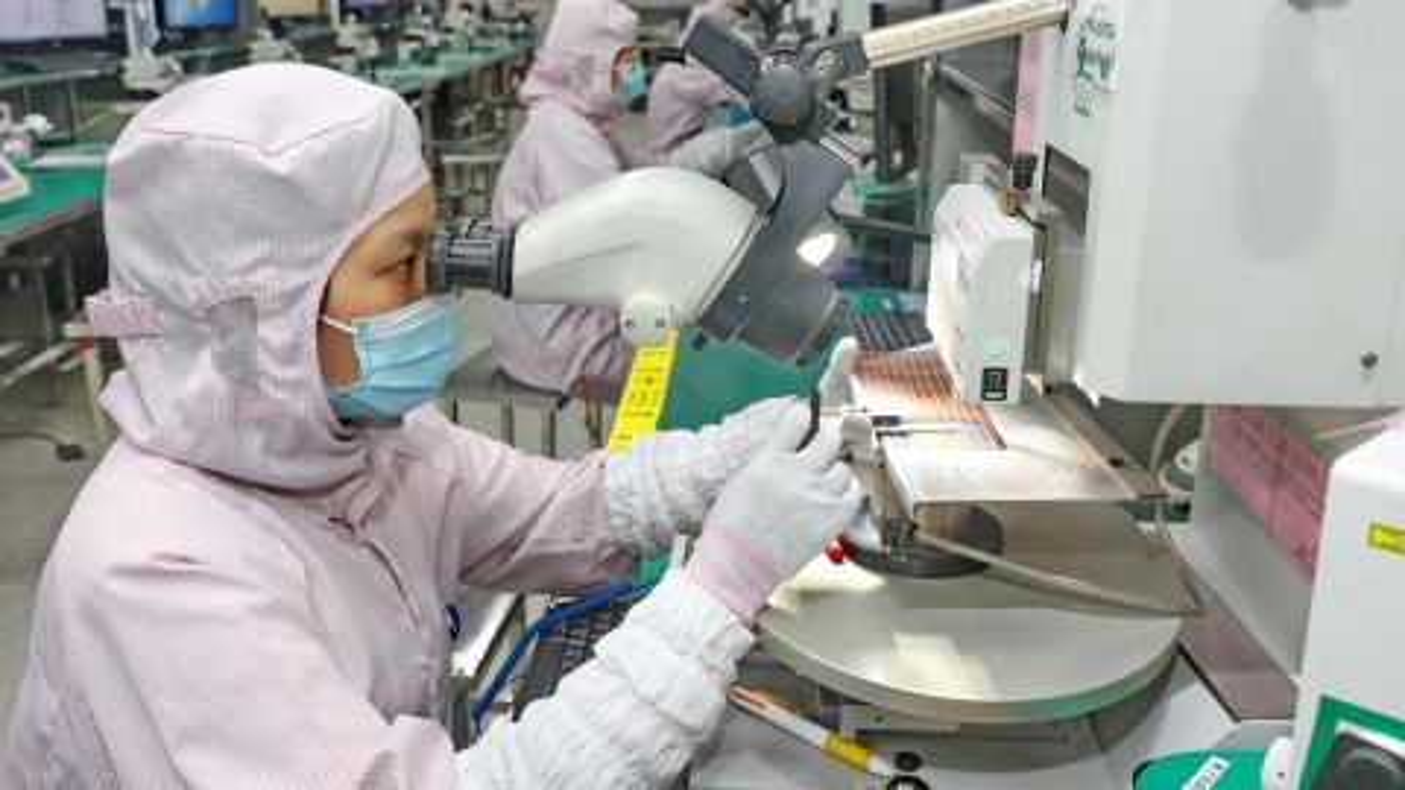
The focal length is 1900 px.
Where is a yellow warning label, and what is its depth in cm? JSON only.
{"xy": [642, 393], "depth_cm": 188.9}
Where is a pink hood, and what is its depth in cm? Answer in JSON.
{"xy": [244, 264], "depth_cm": 119.9}
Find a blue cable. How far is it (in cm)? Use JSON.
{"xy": [534, 633], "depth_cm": 154.3}
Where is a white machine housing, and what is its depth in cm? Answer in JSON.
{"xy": [636, 250], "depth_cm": 118.5}
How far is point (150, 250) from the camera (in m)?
1.210
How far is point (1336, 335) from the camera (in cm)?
113.0
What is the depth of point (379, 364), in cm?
126.3
